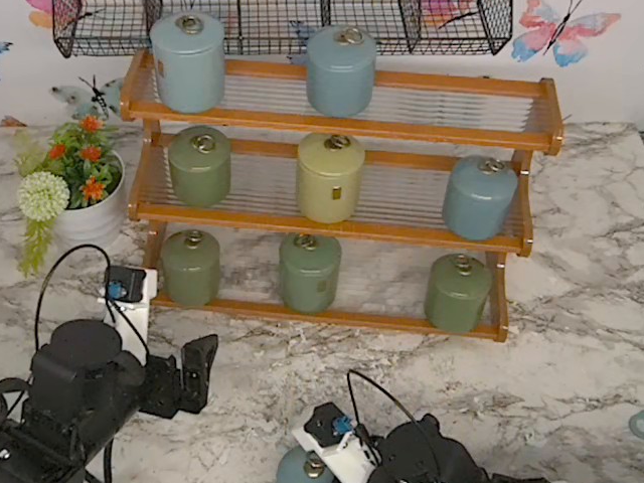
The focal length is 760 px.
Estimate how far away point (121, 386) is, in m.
0.68
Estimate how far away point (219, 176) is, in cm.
92.6
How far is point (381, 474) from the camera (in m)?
0.74
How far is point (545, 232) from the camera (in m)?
1.12
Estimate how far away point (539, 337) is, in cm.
100.8
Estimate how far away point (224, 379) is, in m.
0.97
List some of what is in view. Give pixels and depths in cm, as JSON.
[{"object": "yellow canister", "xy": [329, 163], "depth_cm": 88.1}, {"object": "white pot with flowers", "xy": [75, 199], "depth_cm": 101.1}, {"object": "wooden three-tier shelf", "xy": [405, 213], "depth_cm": 96.9}]
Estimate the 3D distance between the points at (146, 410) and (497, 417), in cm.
45.9
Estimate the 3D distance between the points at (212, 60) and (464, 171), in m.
0.32
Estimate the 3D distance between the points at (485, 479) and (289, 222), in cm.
37.8
